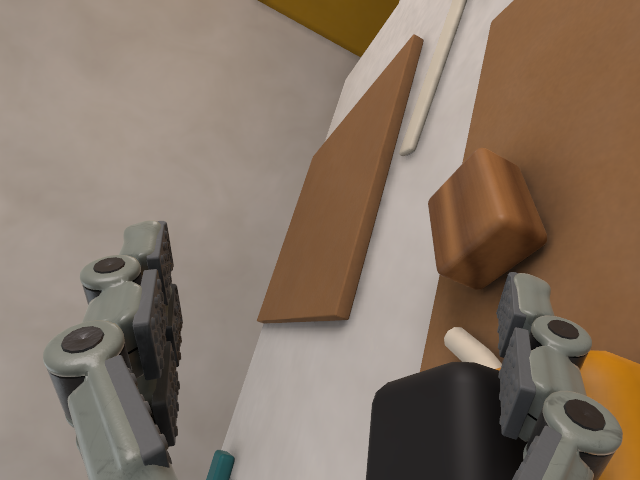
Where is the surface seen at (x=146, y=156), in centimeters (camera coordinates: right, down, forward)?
(-87.4, -42.1, 199.4)

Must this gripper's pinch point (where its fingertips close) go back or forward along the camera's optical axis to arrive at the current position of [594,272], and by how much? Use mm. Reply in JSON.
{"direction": "forward", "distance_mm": 114}

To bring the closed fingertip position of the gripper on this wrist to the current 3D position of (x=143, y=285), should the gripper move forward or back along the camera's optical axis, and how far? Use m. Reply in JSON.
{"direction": "back", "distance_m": 0.043}

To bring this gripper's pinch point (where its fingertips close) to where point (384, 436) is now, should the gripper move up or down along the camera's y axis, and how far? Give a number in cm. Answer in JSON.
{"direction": "down", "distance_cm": 5.5}

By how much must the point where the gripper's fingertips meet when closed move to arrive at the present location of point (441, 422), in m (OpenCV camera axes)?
(0.030, 0.039, -0.025)

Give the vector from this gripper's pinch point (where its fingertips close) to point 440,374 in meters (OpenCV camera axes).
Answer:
(0.033, 0.028, -0.016)

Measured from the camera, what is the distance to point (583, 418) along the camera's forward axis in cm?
8.4

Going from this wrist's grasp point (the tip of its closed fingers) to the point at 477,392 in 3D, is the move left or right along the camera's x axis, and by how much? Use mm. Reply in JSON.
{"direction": "right", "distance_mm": 41}

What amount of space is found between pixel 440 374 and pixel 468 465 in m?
0.027

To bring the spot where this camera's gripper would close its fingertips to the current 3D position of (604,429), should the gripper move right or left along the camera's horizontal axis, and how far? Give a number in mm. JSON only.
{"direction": "right", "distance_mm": 53}

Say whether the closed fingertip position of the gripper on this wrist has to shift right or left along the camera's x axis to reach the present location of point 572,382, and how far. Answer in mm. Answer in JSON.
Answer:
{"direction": "right", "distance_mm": 56}

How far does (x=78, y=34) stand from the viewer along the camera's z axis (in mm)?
2001

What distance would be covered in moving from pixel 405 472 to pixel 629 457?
0.225 ft

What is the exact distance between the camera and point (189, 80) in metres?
2.153

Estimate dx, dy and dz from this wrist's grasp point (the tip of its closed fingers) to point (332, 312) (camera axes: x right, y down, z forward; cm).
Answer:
(1.5, 10.5, 51.8)

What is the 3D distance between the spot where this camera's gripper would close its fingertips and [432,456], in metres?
0.062

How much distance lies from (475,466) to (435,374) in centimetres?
2.9

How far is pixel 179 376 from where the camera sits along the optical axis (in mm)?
1842

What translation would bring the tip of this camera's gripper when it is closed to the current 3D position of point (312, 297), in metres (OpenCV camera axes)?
(-0.021, 0.100, 0.653)

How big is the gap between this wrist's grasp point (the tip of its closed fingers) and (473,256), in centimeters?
20.7
